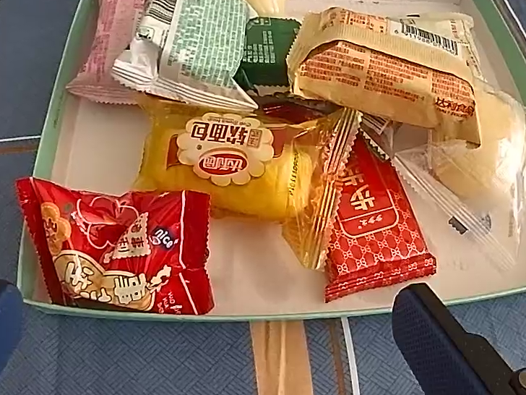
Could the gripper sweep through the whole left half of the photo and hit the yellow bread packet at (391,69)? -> No
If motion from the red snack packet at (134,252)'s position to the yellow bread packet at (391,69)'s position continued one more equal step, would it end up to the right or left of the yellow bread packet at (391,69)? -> Right
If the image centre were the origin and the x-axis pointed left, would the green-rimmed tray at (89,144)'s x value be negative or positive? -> Positive
